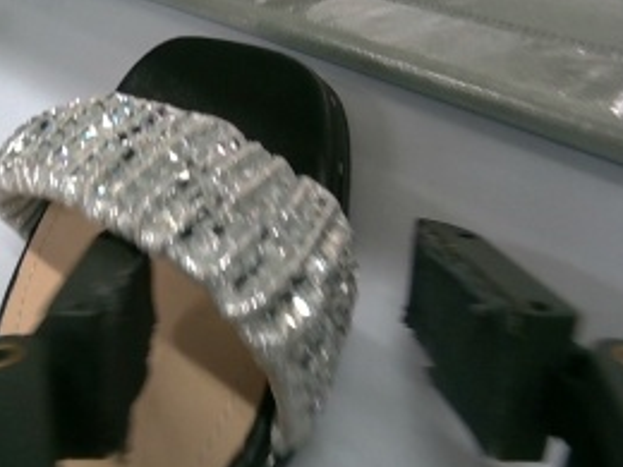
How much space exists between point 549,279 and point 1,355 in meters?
0.11

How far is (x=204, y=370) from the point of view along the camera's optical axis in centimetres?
9.3

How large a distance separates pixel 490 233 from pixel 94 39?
16.1cm

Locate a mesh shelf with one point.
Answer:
(506, 13)

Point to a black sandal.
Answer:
(209, 252)

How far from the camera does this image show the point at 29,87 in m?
0.19

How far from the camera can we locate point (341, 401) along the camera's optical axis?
0.12 metres

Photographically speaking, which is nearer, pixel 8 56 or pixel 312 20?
pixel 312 20

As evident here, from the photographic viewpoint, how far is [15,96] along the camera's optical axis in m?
0.19

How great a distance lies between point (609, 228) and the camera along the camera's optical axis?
0.12m

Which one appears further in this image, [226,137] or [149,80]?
[149,80]

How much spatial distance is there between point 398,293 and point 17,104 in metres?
0.16

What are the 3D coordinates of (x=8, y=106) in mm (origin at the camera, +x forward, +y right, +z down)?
(185, -117, -49)

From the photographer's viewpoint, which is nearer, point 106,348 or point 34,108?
point 106,348

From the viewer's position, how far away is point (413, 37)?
158mm

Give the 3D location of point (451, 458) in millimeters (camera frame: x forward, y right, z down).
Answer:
(107, 27, 44)

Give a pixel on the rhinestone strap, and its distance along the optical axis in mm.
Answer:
[197, 211], 81 mm

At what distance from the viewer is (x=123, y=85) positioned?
0.15 metres

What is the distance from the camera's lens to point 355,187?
5.52 inches

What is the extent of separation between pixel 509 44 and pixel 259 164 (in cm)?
9.6
